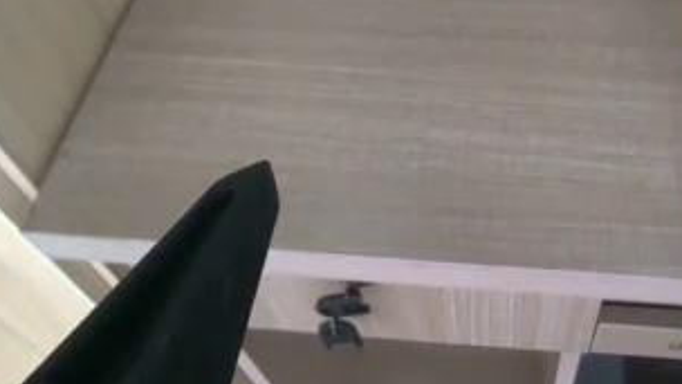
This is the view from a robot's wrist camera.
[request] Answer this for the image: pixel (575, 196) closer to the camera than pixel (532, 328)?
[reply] Yes.
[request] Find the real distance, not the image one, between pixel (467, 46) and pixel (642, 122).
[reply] The distance is about 4.6 in.
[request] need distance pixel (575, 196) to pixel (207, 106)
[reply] It comes to 8.5 in.
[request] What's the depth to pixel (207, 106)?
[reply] I'd estimate 17.6 in.
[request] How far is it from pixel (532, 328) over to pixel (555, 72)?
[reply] ~6.2 in
